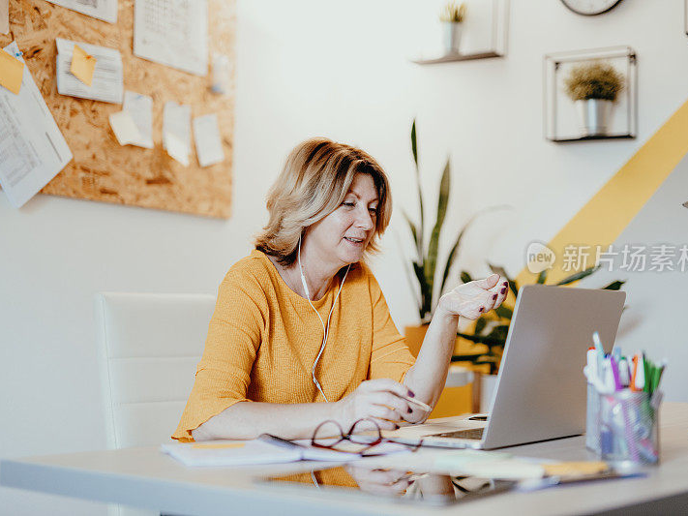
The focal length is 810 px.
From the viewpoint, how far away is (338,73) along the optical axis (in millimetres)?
3844

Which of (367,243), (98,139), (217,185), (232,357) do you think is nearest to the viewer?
(232,357)

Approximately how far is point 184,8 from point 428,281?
140 cm

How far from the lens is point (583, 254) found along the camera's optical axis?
3.25 metres

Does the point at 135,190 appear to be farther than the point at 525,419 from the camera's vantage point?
Yes

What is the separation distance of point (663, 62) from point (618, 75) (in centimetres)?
17

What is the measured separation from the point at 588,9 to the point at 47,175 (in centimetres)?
215

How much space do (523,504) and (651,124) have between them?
260 cm

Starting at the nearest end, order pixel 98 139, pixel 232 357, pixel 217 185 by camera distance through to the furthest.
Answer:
1. pixel 232 357
2. pixel 98 139
3. pixel 217 185

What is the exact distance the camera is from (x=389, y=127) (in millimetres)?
3720

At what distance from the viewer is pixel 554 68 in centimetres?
328

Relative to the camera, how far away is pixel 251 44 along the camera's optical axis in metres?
3.41

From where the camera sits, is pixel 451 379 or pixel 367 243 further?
pixel 451 379

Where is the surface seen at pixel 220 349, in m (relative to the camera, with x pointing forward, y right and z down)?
(1.58, -0.24, 0.18)

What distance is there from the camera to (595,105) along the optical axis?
311 cm

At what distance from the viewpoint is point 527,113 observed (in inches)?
133

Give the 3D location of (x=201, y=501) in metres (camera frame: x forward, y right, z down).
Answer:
(0.93, -0.16, 0.28)

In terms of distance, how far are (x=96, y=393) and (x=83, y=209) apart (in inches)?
24.0

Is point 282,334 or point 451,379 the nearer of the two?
point 282,334

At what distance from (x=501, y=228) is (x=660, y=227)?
2.08ft

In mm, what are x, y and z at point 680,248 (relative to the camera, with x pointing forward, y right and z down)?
(3060, 1280, -37)

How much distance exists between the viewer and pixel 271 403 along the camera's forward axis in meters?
1.57

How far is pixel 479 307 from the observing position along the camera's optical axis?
161 cm
